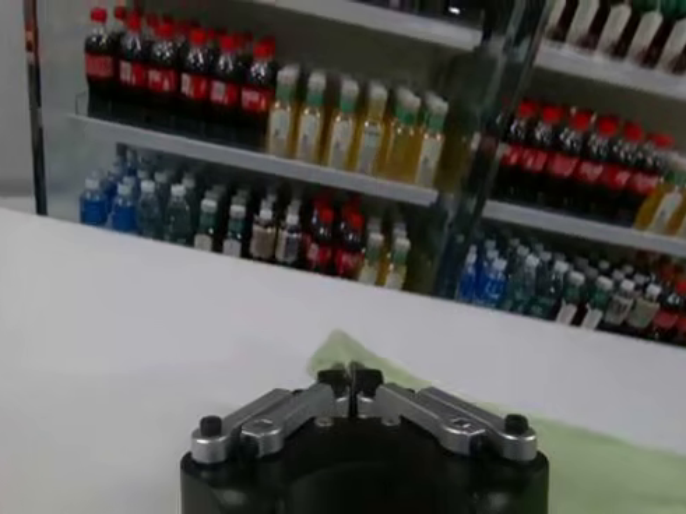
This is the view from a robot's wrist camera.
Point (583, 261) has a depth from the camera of 1.356 m.
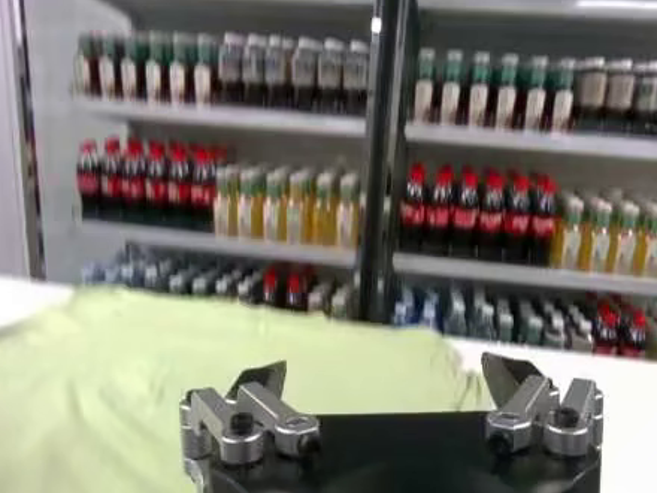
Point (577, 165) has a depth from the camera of 1.223 m.
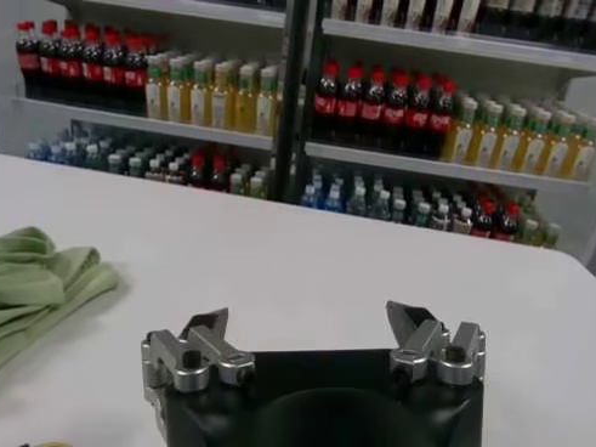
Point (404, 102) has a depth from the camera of 1.221 m.
